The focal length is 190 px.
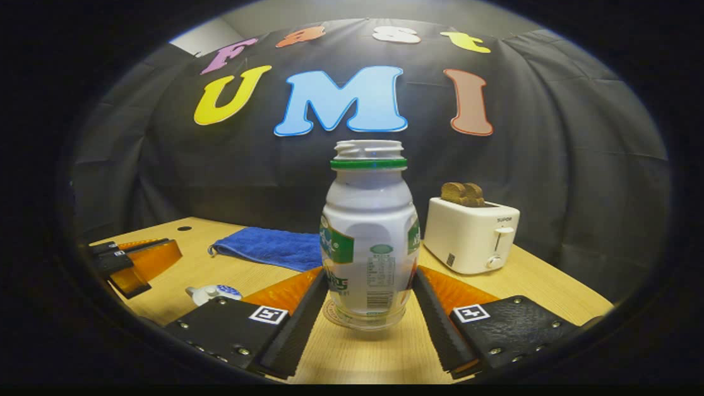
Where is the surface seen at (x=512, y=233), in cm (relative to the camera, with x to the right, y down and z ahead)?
(32.3, 7.5, 26.8)

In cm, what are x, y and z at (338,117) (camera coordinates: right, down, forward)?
(-3.7, -23.8, 45.7)

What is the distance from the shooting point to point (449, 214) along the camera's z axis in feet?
1.139

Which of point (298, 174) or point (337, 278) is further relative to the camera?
point (298, 174)

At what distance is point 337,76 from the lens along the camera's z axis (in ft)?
1.411

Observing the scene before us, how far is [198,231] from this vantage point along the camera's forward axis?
0.513 meters

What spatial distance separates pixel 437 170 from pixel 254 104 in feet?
1.936

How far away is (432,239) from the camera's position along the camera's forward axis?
1.382 ft

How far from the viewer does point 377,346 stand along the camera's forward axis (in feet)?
0.500

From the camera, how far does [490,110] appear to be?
396 millimetres

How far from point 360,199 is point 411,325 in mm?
222

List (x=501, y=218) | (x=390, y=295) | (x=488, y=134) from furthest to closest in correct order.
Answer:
(x=488, y=134)
(x=501, y=218)
(x=390, y=295)

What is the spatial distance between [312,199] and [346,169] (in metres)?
0.427

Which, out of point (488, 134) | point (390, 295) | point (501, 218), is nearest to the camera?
point (390, 295)

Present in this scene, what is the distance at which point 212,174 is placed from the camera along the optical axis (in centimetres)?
54.9

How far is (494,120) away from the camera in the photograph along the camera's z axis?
401 mm

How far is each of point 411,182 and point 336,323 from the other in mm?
405

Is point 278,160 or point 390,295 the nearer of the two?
point 390,295

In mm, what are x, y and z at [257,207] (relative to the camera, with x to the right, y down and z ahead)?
(-294, 30, 545)

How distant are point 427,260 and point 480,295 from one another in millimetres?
341

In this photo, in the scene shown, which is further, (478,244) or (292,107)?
(292,107)

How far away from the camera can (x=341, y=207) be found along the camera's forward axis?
10.2 cm

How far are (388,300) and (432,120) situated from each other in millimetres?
489
